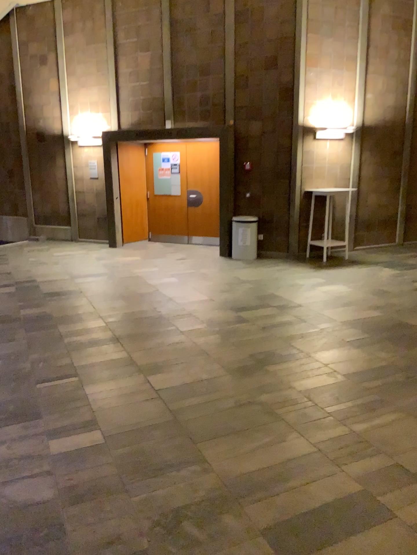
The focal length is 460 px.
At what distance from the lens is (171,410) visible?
9.87 ft

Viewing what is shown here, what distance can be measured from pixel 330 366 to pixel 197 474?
166 cm

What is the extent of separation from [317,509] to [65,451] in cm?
137

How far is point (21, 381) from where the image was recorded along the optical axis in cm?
342

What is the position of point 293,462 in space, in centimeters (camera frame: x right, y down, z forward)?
(45, 101, 245)

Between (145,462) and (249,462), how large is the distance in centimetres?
56

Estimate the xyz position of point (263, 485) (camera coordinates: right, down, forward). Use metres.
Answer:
(0.27, 1.06, 2.27)

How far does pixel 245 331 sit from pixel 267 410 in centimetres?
146

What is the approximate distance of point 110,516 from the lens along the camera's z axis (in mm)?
2076

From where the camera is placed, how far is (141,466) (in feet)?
7.97

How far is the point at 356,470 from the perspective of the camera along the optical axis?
93.5 inches

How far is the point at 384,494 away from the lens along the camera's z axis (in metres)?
2.20

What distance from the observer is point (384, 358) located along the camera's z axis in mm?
3789

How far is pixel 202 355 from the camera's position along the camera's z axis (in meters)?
3.89

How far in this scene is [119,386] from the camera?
3.34 metres

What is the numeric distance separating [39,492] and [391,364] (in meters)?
2.71

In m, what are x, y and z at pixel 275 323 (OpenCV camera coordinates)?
(0.68, 0.52, 4.63)
